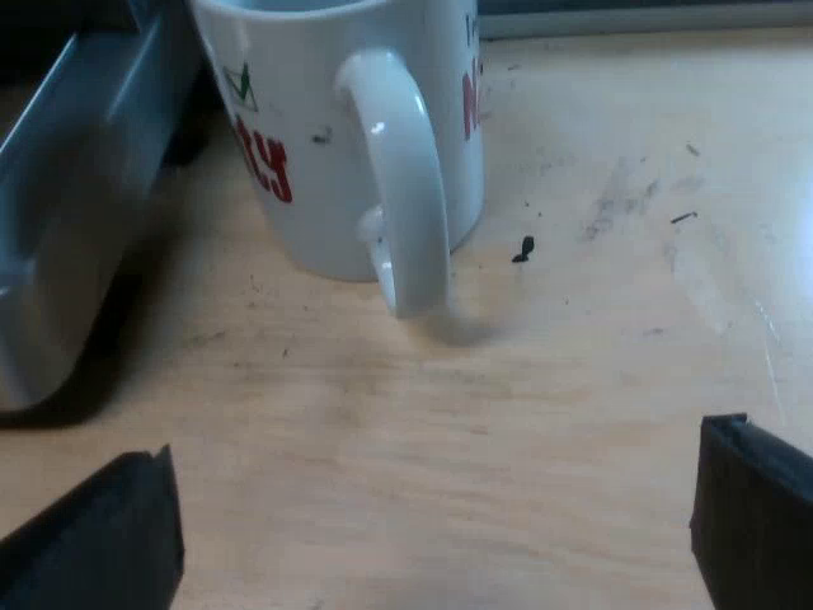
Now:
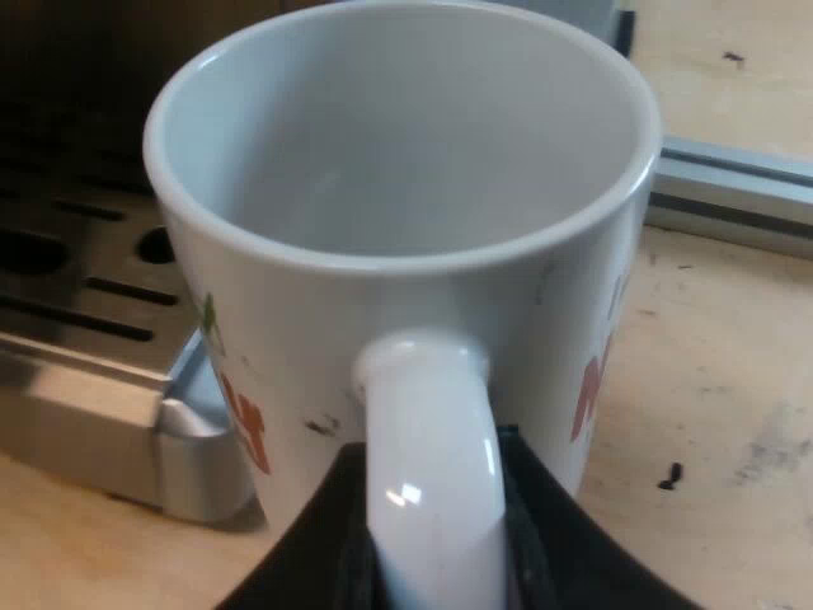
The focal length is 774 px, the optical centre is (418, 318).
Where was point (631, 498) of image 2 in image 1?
[488, 277]
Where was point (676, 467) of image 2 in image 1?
[527, 240]
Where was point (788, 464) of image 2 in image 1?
[637, 208]
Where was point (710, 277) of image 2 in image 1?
[538, 70]
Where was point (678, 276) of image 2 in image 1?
[507, 76]
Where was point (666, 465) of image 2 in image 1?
[518, 241]
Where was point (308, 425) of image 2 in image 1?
moved
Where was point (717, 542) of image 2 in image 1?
[577, 292]
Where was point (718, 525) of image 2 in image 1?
[576, 278]
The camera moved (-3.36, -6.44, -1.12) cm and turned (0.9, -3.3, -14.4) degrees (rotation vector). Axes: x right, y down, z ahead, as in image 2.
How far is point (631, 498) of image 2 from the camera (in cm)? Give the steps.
Match in image 1: (488, 277)
Lens distortion: small
With the camera's turn undone = (488, 277) rotated by (-0.9, 3.3, 14.4) degrees = (539, 313)
Shift in y = 313 − 498 = -185 px
Pixels from centre = 313 − 318 = -5 px
Depth = (focal length × move down − pixels from centre × move ahead) / shift = (774 × (-6.44) − (-5) × (-1.12)) / (-185) = (-4984.56 − 5.6) / (-185) = -4990.16 / (-185) = 27.0 cm
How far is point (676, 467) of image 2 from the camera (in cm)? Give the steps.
Match in image 1: (527, 240)
Lens distortion: small
With the camera's turn undone = (527, 240) rotated by (-0.9, 3.3, 14.4) degrees = (587, 287)
Shift in y = 287 − 467 = -180 px
Pixels from centre = 287 − 318 = -31 px
Depth = (focal length × move down − pixels from centre × move ahead) / shift = (774 × (-6.44) − (-31) × (-1.12)) / (-180) = (-4984.56 − 34.72) / (-180) = -5019.28 / (-180) = 27.9 cm
